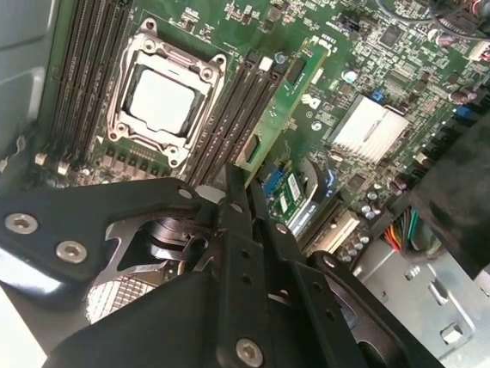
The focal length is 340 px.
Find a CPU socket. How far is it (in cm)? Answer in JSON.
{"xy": [167, 90], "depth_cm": 26.2}
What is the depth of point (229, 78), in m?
0.26
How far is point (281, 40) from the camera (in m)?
0.25
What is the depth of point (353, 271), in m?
0.35
